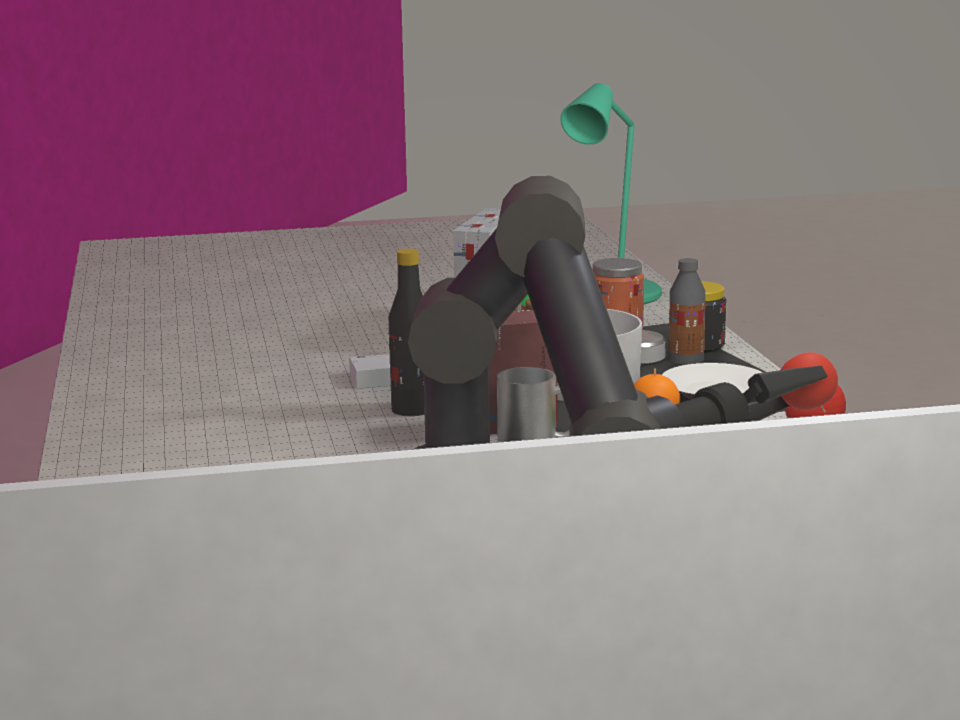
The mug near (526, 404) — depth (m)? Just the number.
2.06

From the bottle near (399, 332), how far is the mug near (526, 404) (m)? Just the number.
0.27

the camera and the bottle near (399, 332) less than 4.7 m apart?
Yes.

